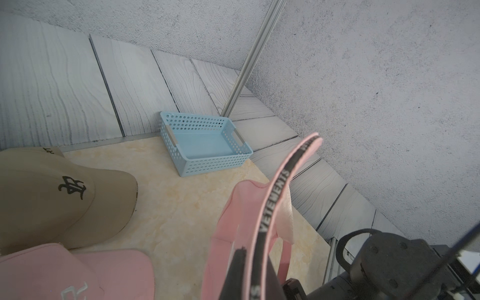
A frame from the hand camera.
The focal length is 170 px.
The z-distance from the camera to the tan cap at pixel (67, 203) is 288 millimetres.
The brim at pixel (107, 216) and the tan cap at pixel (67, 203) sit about 66 millimetres from each other.
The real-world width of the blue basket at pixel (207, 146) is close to 210 millimetres.
